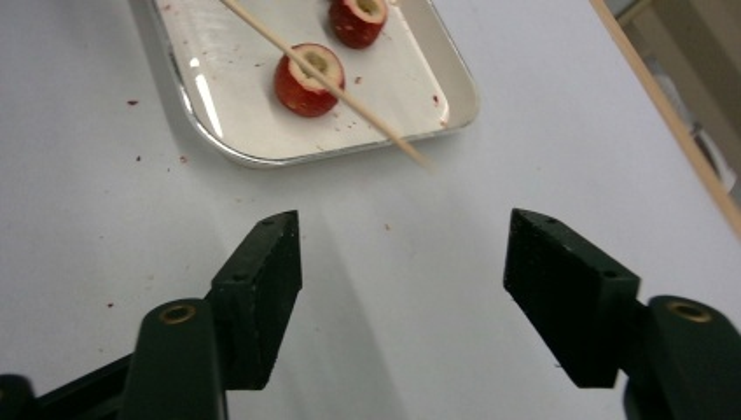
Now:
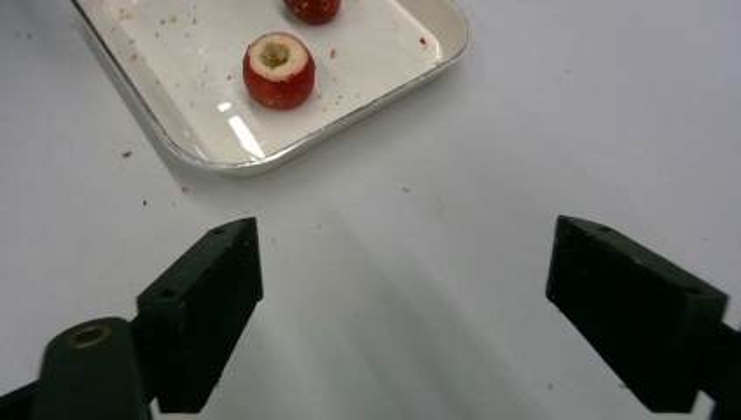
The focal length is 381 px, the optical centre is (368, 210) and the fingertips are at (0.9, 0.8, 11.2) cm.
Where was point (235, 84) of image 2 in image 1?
[261, 74]
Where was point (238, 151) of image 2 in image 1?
[248, 140]
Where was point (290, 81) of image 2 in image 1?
[321, 95]
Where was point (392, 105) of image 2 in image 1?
[396, 147]
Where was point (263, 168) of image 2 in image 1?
[268, 166]
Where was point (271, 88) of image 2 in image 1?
[300, 94]
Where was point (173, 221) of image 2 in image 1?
[163, 187]
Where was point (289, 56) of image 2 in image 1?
[325, 71]
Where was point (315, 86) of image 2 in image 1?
[336, 105]
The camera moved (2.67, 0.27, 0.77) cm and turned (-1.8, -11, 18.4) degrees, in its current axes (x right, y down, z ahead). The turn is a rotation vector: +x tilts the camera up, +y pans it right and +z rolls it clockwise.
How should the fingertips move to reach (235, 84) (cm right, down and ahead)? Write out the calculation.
Match in image 1: (261, 74)
Lens distortion: small
With the camera's turn undone = (261, 74) rotated by (1.8, 11, -18.4) degrees = (297, 95)
Disparity in x = 297 - 235 = 62 px
Pixels from centre = 297 - 368 = -71 px
Depth = (focal length * move right - pixels from centre * move ahead) / disparity = (381 * 2.67 - (-71) * 0.77) / 62 = (1017.27 - (-54.67)) / 62 = 1071.94 / 62 = 17.3 cm
Right of the camera = (x - centre x) * depth / focal length = (235 - 368) * 17.3 / 381 = -6.0 cm
Down from the camera = (y - centre y) * depth / focal length = (84 - 210) * 17.3 / 381 = -5.7 cm
Offset = (right, down, depth) - fingertips = (-6.0, -5.7, 17.3) - (0.9, 0.8, 11.2) = (-6.9, -6.5, 6.1) cm
Between the fingers? no
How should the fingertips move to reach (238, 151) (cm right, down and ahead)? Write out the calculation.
Match in image 1: (248, 140)
Lens distortion: small
With the camera's turn undone = (248, 140) rotated by (1.8, 11, -18.4) degrees = (306, 160)
Disparity in x = 306 - 238 = 68 px
Pixels from centre = 306 - 368 = -62 px
Depth = (focal length * move right - pixels from centre * move ahead) / disparity = (381 * 2.67 - (-62) * 0.77) / 68 = (1017.27 - (-47.74)) / 68 = 1065.01 / 68 = 15.7 cm
Right of the camera = (x - centre x) * depth / focal length = (238 - 368) * 15.7 / 381 = -5.4 cm
Down from the camera = (y - centre y) * depth / focal length = (151 - 210) * 15.7 / 381 = -2.4 cm
Offset = (right, down, depth) - fingertips = (-5.4, -2.4, 15.7) - (0.9, 0.8, 11.2) = (-6.3, -3.2, 4.5) cm
Between the fingers? no
